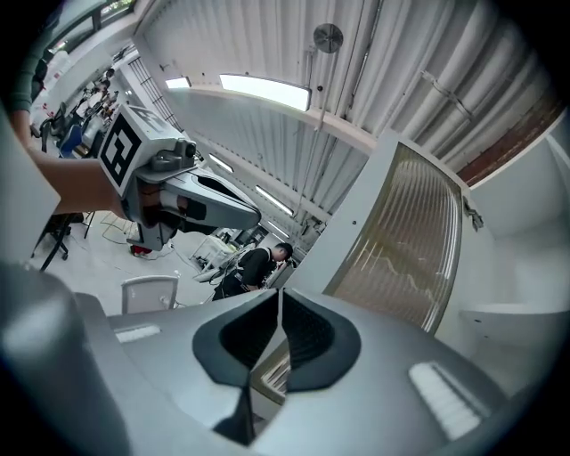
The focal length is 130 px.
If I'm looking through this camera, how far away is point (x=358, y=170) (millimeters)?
about 1510 millimeters
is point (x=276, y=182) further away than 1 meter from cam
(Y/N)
Y
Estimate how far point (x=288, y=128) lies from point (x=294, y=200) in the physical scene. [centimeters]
about 162 centimeters
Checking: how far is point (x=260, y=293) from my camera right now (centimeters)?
about 9 centimeters
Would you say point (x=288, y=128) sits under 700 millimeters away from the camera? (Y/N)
N
